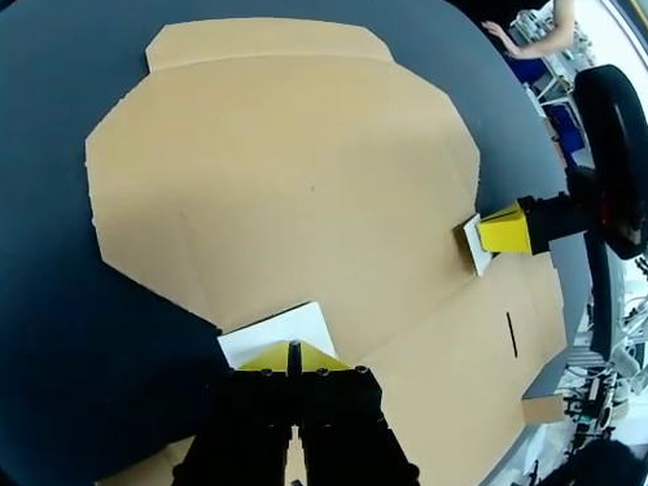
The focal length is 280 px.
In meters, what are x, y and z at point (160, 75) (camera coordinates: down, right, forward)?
(-0.090, -0.085, 0.106)

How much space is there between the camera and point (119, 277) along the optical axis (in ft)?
0.283

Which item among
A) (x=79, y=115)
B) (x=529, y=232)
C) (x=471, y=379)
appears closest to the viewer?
(x=79, y=115)

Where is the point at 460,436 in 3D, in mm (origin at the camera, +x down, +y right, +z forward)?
(134, 100, 139)

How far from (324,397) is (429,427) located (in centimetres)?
10.9

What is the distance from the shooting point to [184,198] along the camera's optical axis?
0.102 m

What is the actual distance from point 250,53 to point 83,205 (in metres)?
0.125

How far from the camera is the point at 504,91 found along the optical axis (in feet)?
1.020

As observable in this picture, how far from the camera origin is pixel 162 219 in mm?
97

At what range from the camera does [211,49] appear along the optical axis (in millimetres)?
122

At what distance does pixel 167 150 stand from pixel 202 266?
0.180 feet

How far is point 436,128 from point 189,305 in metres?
0.195

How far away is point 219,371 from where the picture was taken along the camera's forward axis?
0.095 m

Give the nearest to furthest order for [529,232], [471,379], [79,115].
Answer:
[79,115], [529,232], [471,379]

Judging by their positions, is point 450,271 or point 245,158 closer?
point 245,158

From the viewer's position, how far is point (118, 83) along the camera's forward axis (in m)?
0.098

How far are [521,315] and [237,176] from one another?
0.798ft

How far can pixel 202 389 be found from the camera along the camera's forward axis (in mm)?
91

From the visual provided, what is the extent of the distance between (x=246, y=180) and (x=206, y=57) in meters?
0.085

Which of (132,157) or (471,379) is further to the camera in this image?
(471,379)

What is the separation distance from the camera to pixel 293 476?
3.72 inches

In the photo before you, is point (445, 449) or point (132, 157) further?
point (445, 449)

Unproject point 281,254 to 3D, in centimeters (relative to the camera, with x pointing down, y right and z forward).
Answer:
(0.5, -1.8, 11.5)
